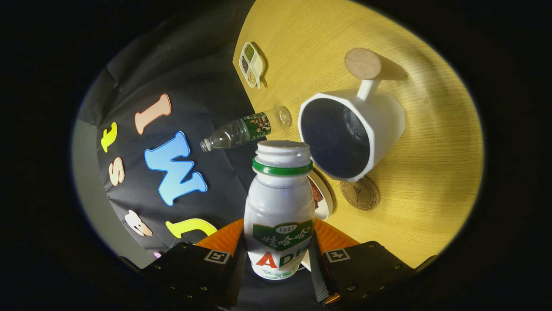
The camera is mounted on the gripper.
| round brown coaster (x, y) | 360,194 |
| 3D dist the point at 376,199 to the point at 184,187 | 28.6 inches |
